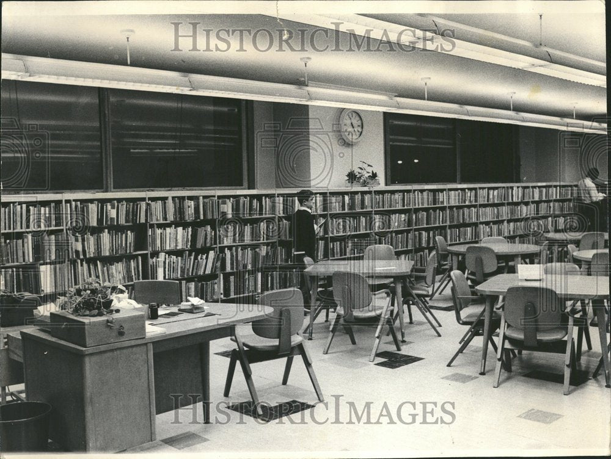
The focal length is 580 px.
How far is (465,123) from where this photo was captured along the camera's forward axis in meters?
12.9

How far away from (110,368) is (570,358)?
11.9 feet

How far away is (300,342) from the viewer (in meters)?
4.63

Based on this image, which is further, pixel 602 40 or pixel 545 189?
pixel 545 189

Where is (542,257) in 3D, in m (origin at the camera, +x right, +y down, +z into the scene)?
(4.31, 0.50, 10.62)

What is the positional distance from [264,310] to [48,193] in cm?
348

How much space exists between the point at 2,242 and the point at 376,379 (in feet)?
13.0

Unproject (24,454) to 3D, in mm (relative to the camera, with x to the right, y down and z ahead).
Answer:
(-1690, 1352, 3512)

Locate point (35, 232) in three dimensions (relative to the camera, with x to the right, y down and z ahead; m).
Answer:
(-2.86, 0.04, 6.19)

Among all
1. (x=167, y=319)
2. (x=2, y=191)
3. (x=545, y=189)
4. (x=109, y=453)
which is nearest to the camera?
(x=109, y=453)

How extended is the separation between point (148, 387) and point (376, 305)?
3589mm

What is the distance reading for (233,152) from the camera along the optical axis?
29.9 ft

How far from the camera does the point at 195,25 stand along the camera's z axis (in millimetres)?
5902

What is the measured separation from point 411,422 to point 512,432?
695mm

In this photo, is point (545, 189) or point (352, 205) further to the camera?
point (545, 189)

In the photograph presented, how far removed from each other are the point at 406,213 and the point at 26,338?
785 cm

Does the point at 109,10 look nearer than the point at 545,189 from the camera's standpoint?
Yes

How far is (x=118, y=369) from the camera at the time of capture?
3576mm

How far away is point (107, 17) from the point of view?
5.61 m

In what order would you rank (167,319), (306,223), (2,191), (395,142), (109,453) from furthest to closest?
1. (395,142)
2. (306,223)
3. (2,191)
4. (167,319)
5. (109,453)

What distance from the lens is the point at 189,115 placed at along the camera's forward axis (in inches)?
341

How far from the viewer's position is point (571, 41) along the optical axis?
7.62m

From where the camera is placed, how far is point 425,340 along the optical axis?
21.7 feet
